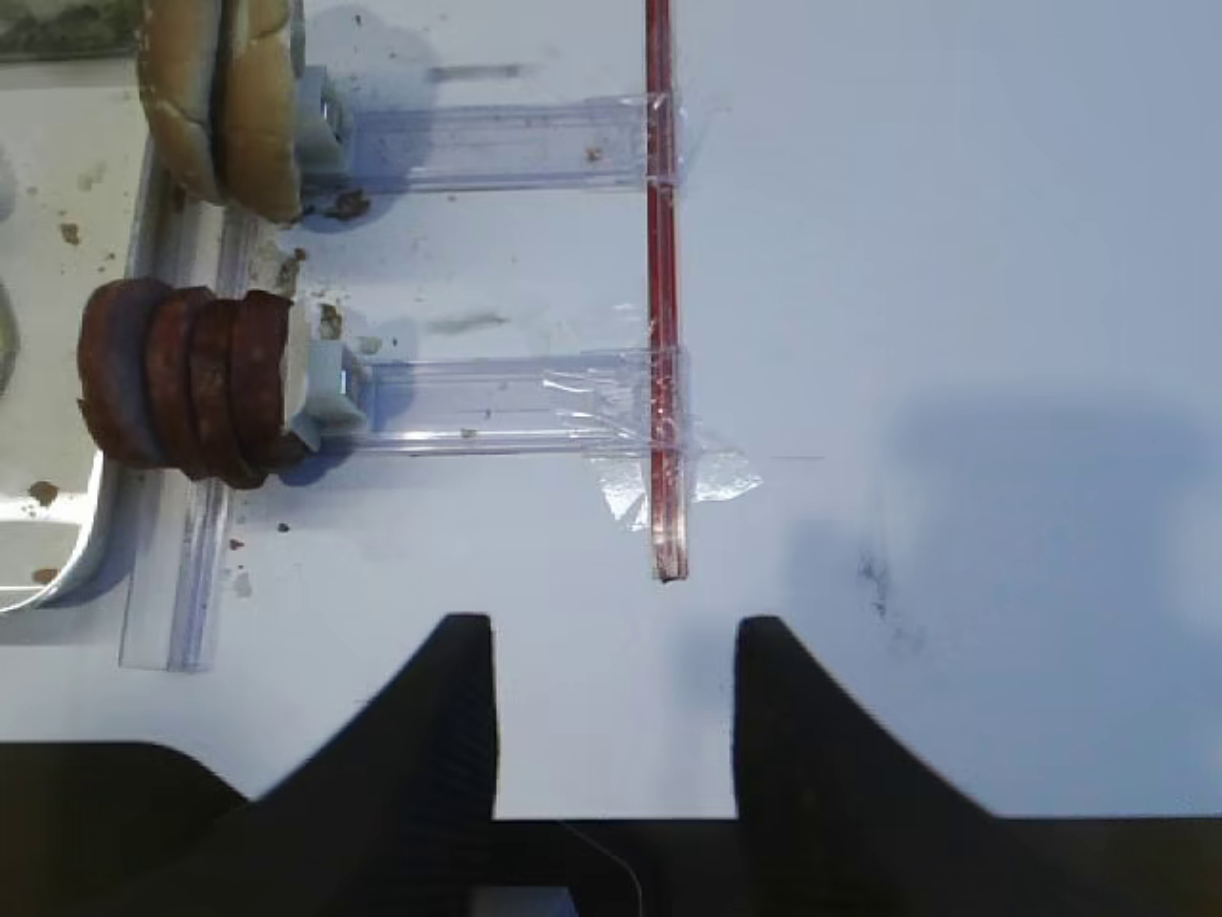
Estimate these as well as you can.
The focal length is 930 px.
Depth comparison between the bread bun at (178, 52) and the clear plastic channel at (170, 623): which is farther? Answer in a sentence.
The clear plastic channel is deeper.
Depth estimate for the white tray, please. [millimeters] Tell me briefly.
Maybe 383 mm.
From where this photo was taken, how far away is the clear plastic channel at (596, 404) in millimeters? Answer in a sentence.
I'd say 344 mm.
